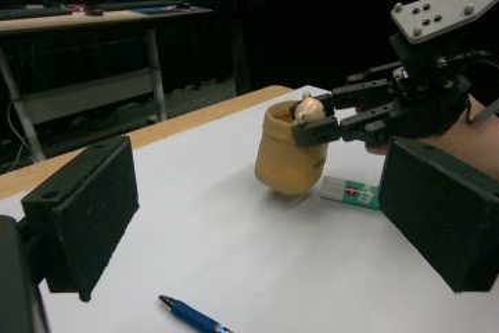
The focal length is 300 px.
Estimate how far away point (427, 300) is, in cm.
24.8
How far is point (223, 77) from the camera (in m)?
2.746
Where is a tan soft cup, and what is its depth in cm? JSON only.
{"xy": [289, 163], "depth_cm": 30.6}
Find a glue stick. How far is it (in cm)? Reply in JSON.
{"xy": [352, 192], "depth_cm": 34.0}
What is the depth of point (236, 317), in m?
0.237
